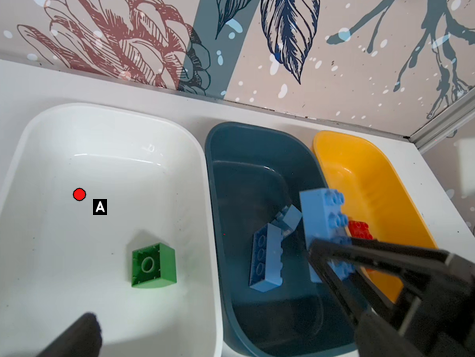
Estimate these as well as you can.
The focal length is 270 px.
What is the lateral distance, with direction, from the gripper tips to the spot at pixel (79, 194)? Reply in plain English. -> It's 6.0 inches left.
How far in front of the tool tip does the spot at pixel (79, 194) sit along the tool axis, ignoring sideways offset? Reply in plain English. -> 7.0 inches.
